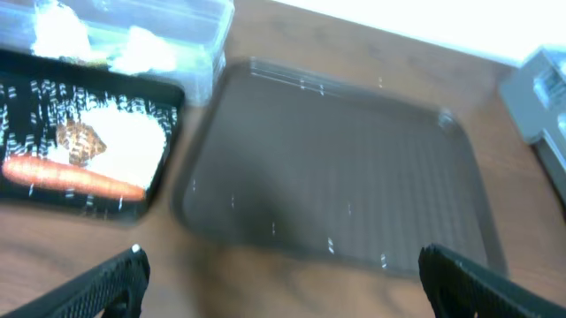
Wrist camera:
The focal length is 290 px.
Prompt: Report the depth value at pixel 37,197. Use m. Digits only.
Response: 0.285

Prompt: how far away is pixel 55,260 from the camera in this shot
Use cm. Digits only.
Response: 26.5

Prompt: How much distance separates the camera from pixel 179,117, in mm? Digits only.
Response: 366

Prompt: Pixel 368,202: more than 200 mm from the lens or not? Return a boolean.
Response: True

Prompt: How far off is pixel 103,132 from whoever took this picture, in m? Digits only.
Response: 0.340

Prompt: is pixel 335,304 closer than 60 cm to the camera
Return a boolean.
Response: True

